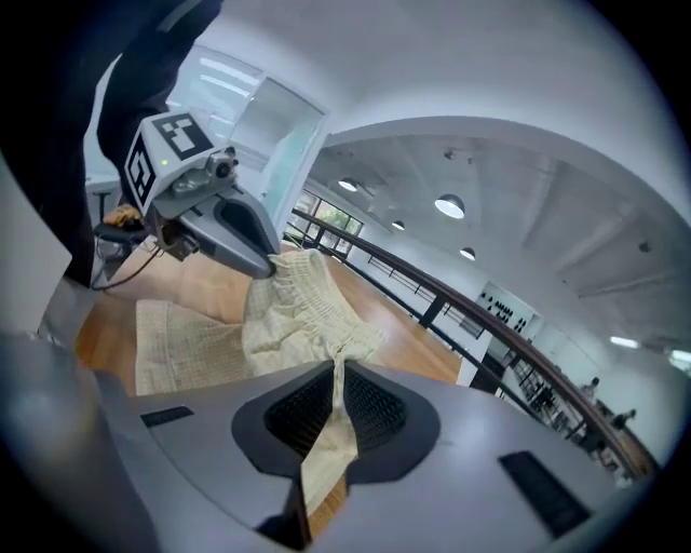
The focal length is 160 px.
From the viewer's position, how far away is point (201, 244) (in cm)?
12.1

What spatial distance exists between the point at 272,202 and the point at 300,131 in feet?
3.811

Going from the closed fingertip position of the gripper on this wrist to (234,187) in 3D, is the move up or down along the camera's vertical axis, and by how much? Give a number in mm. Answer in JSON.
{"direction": "up", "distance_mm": 161}

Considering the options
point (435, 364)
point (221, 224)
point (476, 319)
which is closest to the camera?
point (221, 224)

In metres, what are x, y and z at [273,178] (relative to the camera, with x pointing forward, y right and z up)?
(2.235, -1.091, 1.616)

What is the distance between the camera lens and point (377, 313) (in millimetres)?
609

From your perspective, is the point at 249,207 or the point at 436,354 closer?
the point at 249,207

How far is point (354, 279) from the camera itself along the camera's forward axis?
91.5 cm

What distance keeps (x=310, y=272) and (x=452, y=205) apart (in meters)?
2.911

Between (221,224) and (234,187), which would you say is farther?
(234,187)

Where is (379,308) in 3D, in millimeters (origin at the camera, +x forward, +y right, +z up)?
(679, 160, -121)

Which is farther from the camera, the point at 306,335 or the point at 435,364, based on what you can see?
the point at 435,364

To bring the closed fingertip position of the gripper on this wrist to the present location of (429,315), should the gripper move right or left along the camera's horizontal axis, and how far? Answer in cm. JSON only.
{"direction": "right", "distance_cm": 50.8}

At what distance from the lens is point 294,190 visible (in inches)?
76.04

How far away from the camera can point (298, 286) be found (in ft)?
0.497

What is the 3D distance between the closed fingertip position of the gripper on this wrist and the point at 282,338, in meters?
0.053

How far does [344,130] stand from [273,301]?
2354 millimetres

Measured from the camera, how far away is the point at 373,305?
67.7 centimetres

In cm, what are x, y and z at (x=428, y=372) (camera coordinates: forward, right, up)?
(39.8, 24.6, -26.4)

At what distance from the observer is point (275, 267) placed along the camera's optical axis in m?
0.160

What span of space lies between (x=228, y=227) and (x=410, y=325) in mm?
715

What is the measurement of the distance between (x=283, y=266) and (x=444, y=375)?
21.53 inches

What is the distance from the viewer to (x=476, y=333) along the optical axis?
4829 millimetres

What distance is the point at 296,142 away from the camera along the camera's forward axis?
6.188 ft

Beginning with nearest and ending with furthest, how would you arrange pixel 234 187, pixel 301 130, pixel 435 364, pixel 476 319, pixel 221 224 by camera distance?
1. pixel 221 224
2. pixel 234 187
3. pixel 435 364
4. pixel 476 319
5. pixel 301 130

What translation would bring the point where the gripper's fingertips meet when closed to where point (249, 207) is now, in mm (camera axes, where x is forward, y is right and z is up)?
(55, -98, 135)

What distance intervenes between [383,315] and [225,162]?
0.633m
